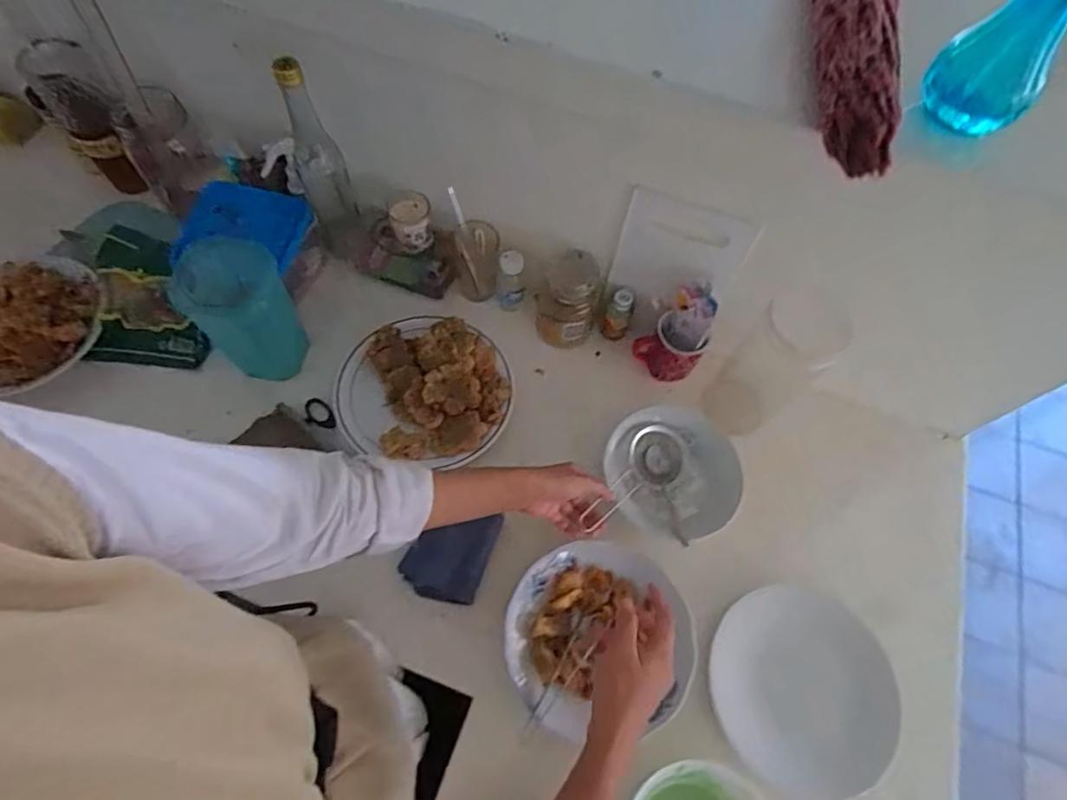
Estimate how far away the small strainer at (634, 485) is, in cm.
66.8
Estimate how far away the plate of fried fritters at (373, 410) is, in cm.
71.0
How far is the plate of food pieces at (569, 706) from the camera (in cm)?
59.7
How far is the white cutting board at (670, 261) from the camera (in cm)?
68.1
